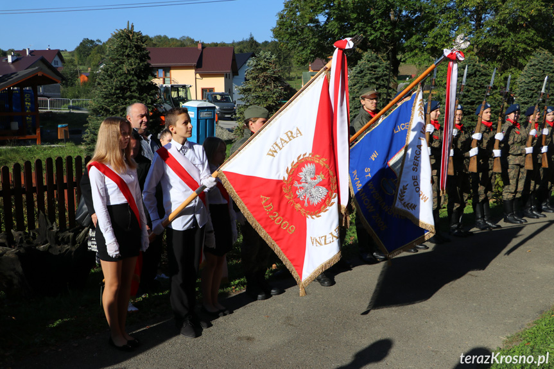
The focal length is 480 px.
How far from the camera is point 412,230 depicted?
16.8ft

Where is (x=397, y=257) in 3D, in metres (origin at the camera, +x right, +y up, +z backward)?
(1.69, -1.03, -6.70)

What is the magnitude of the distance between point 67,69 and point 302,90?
3194 inches

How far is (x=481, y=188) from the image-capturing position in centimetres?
828

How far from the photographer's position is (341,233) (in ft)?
19.6

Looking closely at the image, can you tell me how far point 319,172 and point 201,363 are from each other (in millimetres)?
1806

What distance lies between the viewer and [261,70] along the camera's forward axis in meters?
15.9

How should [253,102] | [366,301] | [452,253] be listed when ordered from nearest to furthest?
[366,301] → [452,253] → [253,102]

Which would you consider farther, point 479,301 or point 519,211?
point 519,211

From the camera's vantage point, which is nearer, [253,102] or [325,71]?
[325,71]

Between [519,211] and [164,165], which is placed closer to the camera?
[164,165]

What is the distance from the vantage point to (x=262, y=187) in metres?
4.09

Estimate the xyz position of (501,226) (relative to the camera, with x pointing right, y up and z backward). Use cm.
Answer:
(401, -76, -850)

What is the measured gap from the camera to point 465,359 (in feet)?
12.6

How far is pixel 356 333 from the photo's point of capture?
14.1ft

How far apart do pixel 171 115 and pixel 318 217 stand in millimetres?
1567

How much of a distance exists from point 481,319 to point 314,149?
2.36 metres

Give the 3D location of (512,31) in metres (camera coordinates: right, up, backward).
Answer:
(12.74, 8.30, -25.75)

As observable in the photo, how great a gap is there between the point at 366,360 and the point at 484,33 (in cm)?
2541

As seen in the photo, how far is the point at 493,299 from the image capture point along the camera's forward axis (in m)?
5.14

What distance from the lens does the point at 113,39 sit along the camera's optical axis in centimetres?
940

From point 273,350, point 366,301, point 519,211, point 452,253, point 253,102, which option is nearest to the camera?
point 273,350

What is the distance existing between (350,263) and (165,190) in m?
3.13
